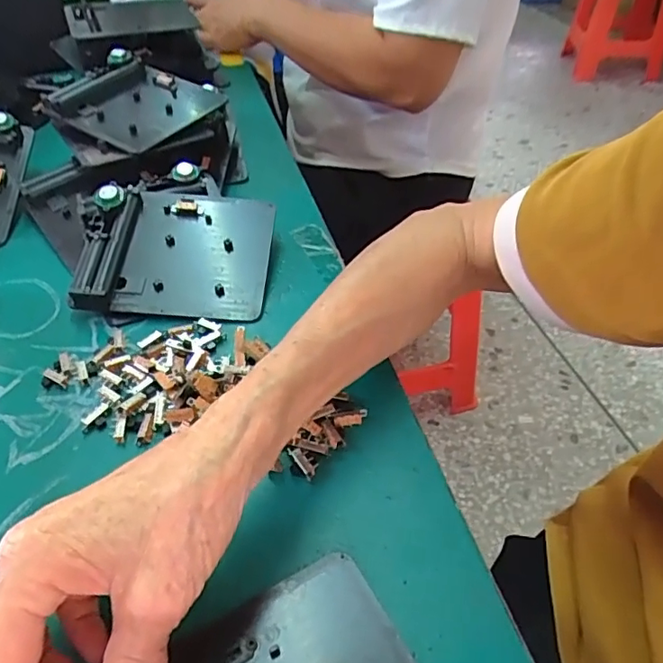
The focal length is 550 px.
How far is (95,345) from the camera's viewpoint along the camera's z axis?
365 mm

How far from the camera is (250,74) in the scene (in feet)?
2.401

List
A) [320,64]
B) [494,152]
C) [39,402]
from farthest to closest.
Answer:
[494,152]
[320,64]
[39,402]

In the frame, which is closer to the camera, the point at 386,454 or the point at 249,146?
the point at 386,454

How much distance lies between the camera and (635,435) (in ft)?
3.999

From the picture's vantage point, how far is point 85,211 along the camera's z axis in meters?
0.426

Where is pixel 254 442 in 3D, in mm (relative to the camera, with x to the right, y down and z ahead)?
(-31, 44, 219)

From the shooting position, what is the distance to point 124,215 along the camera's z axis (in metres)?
0.409

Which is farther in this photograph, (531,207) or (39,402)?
(39,402)

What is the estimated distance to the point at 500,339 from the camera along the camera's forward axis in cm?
140.8

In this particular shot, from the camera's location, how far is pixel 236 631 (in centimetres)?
24.2

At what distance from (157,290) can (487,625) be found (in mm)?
288

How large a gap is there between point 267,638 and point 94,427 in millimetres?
156

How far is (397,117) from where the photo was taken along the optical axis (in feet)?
2.382

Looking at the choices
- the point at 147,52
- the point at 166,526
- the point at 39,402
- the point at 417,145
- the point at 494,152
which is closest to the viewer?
the point at 166,526

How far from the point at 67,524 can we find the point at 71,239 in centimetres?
31.4

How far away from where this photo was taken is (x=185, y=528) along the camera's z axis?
0.639 ft

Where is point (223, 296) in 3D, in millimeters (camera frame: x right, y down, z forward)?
(-76, -25, 389)

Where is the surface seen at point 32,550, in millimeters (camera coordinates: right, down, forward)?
(-99, 73, 183)

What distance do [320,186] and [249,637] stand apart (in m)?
0.704

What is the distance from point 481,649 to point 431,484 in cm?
8.1

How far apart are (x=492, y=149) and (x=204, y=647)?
6.691 feet

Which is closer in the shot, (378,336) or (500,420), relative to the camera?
(378,336)
